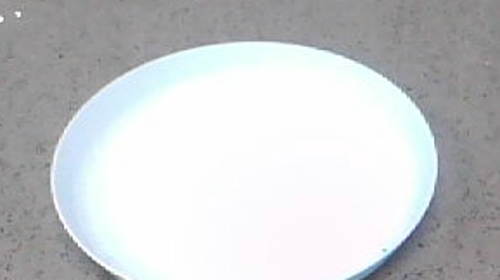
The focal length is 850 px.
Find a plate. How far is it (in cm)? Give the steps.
Location: (237, 175)
Edge pixels: (51, 177), (435, 177)
Span in the image = 435 - 51 = 384 px
Actual span: about 18.1 cm
Distance from the camera = focal length * actual span / span in the image = 850 * 18.1 / 384 = 40.1 cm
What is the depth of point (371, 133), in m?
0.440
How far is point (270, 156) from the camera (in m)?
0.437
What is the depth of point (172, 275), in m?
0.382
